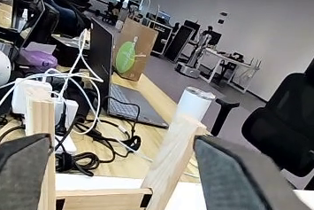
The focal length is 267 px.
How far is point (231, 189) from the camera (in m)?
0.072
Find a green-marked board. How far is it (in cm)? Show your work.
Position in the image: (126, 57)
Endpoints: (121, 75), (142, 25)
Size in the image = √((142 - 121)² + (75 - 25)²) = 54 px
True size ≈ 25.6 cm
Depth = focal length · true size / size in the image = 267 · 25.6 / 54 = 126.6 cm
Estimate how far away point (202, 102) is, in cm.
76.2
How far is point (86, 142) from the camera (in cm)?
66.3
